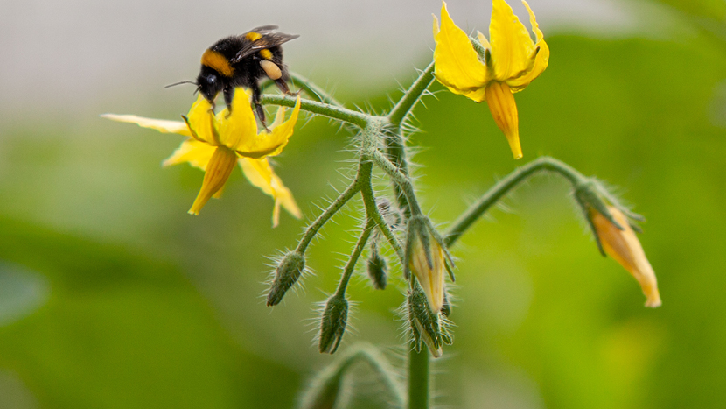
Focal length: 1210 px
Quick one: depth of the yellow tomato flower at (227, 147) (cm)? I'd estimate 15.5 cm.
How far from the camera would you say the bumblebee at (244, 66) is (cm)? It's about 16.5 cm away.
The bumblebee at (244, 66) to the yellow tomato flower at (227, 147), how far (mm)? Just about 15 mm.
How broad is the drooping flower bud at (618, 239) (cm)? 0.5 cm or so.
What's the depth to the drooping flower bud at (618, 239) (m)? It's about 0.170 m away.
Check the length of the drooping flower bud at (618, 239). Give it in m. It comes to about 0.020 m.
